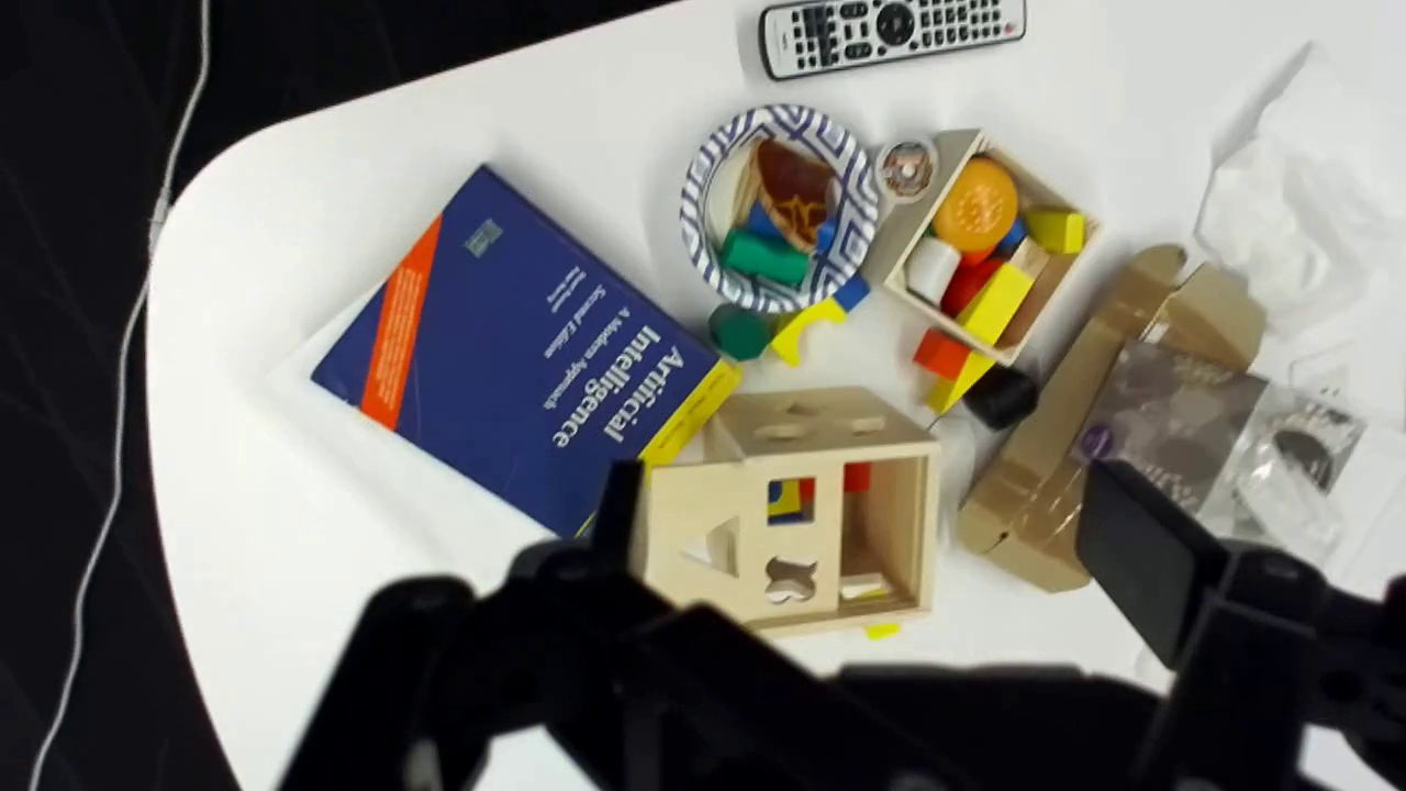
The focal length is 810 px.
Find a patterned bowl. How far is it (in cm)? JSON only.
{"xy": [793, 124], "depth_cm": 58.1}
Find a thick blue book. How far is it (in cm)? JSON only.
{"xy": [510, 358], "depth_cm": 57.0}
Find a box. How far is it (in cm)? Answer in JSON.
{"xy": [1203, 320], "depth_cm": 65.6}
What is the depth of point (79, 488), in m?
1.42
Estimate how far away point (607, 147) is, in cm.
58.4
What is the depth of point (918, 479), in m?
0.59
